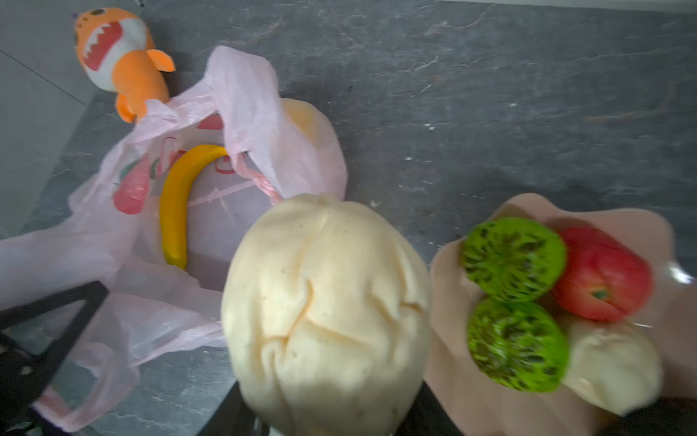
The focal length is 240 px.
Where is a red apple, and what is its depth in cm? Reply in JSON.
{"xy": [603, 275], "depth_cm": 18.8}
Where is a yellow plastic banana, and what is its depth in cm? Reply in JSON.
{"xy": [173, 215], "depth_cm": 35.6}
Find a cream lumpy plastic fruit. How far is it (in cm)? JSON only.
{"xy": [324, 302], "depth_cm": 6.3}
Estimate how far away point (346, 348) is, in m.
0.061
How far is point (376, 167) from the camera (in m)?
0.337
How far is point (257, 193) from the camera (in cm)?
36.1
